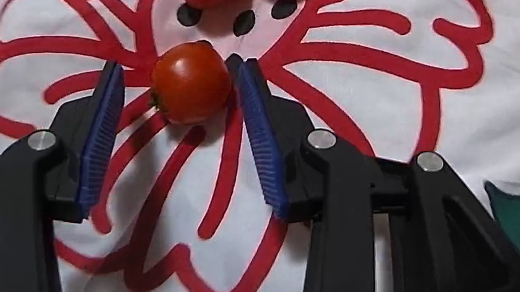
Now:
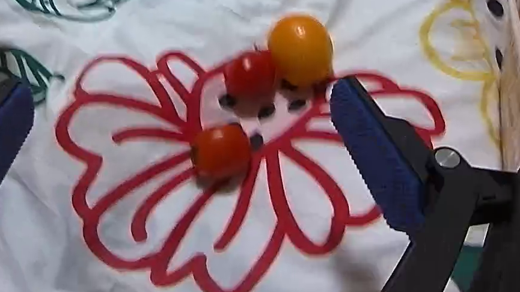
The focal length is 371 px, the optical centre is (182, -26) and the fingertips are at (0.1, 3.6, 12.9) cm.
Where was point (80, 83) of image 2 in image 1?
out of view
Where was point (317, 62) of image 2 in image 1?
out of view
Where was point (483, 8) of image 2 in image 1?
out of view
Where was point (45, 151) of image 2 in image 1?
out of view
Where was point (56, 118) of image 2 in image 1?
out of view
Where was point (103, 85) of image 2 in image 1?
[22, 26]
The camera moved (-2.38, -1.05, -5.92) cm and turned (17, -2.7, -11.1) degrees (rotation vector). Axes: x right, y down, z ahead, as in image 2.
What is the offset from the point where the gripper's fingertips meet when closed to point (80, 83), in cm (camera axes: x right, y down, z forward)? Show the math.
Match in image 1: out of view, so can't triangulate
Estimated depth ≈ 19.8 cm
Right of the camera ≈ -5.8 cm
Down from the camera ≈ 6.2 cm
Offset = (right, down, depth) − fingertips = (-5.8, 6.2, 19.8) − (0.1, 3.6, 12.9) = (-5.9, 2.6, 6.9) cm
Between the fingers? no
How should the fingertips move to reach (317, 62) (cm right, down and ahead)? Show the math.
Match in image 1: out of view, so can't triangulate
Estimated depth ≈ 19.1 cm
Right of the camera ≈ 7.5 cm
Down from the camera ≈ 4.8 cm
Offset = (right, down, depth) − fingertips = (7.5, 4.8, 19.1) − (0.1, 3.6, 12.9) = (7.4, 1.2, 6.2) cm
Between the fingers? no
